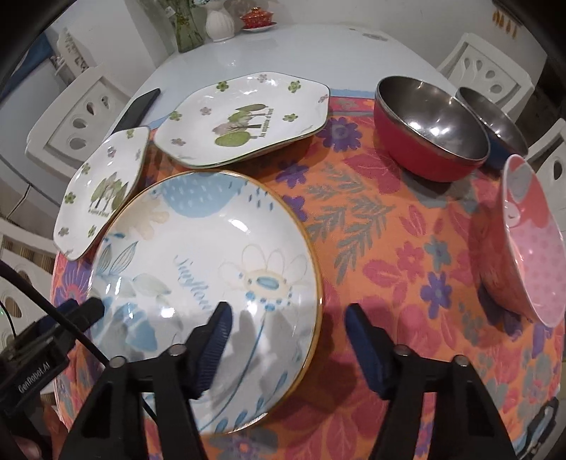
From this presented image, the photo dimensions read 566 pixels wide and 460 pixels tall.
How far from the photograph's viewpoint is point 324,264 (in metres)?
0.16

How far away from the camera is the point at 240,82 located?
0.740 ft

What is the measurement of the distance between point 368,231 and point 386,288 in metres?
0.05

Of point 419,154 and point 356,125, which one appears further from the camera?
point 356,125

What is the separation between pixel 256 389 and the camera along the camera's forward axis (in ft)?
0.39

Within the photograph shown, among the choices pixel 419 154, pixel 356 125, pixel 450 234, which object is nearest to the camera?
pixel 419 154

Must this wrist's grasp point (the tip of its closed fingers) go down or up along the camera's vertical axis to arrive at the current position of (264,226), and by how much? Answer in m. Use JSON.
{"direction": "up", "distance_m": 0.054}

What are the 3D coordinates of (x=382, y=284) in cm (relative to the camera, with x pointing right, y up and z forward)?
(7.2, -2.4, 14.7)

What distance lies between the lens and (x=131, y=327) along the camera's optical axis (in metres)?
0.14

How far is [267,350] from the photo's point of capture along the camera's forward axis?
0.435 ft

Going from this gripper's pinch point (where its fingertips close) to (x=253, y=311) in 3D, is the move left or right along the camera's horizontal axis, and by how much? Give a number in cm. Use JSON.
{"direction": "left", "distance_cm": 2.2}

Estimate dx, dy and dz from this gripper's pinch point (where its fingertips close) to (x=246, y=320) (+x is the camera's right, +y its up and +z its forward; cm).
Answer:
(-2.7, -1.1, 1.3)

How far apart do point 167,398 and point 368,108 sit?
0.31m

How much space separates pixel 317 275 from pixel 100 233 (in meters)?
0.20

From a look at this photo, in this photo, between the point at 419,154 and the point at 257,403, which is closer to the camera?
the point at 257,403

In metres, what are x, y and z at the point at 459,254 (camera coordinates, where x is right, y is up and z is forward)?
(0.154, -0.003, 0.146)

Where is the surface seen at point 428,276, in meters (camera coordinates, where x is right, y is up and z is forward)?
(0.113, -0.020, 0.144)

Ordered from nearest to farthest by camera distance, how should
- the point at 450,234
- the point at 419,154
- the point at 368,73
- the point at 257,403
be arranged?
the point at 257,403, the point at 419,154, the point at 450,234, the point at 368,73

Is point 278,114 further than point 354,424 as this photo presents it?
Yes

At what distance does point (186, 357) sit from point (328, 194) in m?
0.16

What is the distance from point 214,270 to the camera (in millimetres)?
157

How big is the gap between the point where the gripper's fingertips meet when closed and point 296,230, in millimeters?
51

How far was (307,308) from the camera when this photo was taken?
125mm

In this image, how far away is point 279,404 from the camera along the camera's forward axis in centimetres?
10.2

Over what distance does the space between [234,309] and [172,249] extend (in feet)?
0.24

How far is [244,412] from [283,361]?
43mm

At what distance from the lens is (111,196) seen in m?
0.20
